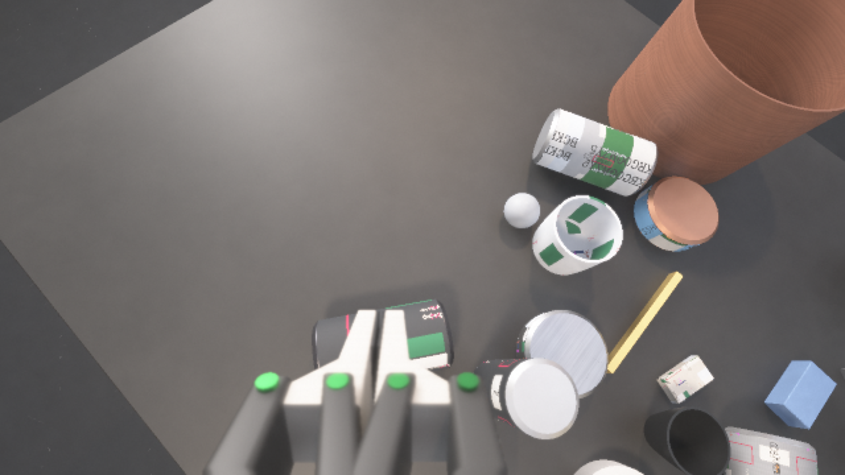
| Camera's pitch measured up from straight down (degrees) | 19° |
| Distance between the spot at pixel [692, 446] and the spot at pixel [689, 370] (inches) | 3 in |
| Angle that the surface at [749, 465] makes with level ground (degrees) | 68° |
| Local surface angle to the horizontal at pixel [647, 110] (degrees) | 90° |
